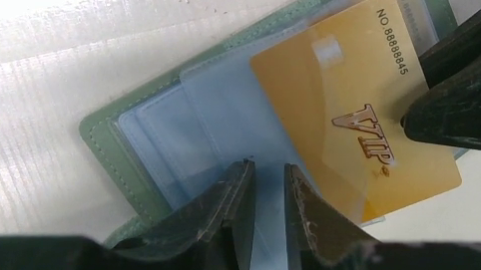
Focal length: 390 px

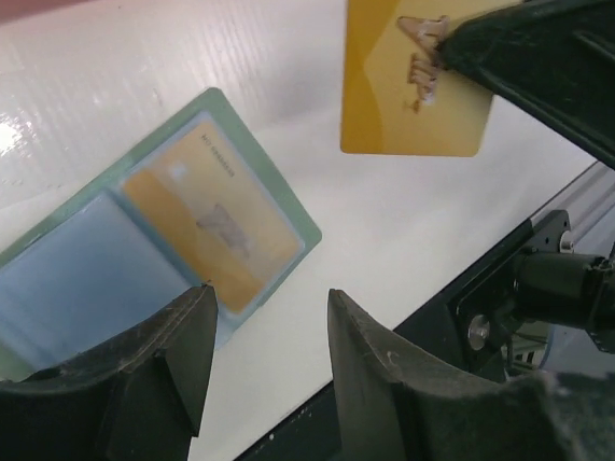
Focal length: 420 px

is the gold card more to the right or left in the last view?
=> Left
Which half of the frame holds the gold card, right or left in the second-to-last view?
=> Right
